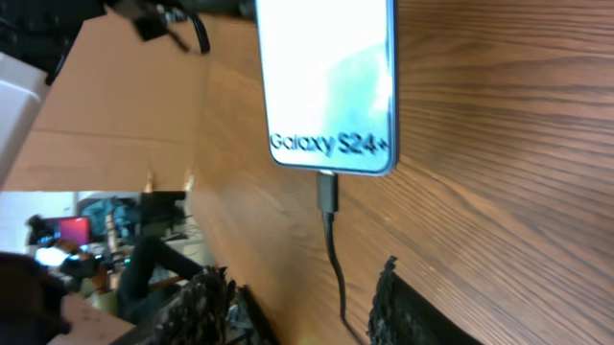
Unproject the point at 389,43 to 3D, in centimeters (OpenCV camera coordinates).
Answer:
(3.3, -4.9, 11.9)

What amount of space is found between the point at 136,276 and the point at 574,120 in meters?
2.16

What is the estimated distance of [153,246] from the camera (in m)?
1.99

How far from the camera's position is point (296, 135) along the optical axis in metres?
0.16

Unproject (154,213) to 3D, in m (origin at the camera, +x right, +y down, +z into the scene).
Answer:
(-1.643, 0.463, 3.411)

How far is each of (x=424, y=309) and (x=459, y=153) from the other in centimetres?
24.1

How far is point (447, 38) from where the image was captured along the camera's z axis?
0.939ft

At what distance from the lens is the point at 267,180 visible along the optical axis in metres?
0.55

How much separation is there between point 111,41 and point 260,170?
47.2 centimetres

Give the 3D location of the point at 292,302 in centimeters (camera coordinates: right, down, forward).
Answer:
(-1.9, 20.4, 48.1)

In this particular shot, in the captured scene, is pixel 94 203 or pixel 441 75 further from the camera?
pixel 94 203

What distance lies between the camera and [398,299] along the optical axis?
73 millimetres

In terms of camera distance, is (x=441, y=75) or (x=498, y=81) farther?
(x=441, y=75)

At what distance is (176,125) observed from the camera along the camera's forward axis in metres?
0.83

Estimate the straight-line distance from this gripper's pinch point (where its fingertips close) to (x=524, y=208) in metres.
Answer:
0.22

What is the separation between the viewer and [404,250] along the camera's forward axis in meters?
0.32

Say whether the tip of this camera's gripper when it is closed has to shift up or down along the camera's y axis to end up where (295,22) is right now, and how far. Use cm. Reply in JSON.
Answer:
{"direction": "up", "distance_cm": 10.4}

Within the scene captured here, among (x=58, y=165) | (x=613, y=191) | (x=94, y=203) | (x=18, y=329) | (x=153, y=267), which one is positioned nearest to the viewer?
(x=613, y=191)

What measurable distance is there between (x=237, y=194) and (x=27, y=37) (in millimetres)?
474

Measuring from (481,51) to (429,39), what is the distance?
0.06 meters

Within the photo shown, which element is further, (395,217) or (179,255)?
(179,255)

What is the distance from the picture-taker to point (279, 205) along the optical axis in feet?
1.69

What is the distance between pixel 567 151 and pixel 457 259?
4.73 inches

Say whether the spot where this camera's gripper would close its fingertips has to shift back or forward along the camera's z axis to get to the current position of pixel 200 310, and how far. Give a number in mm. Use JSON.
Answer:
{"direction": "back", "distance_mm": 24}

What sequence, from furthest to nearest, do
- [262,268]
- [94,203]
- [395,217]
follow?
[94,203] → [262,268] → [395,217]

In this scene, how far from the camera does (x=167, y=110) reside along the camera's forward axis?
2.635 feet

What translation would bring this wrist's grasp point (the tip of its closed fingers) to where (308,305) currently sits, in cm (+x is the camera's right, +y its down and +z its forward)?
(0.6, 15.9, 35.3)
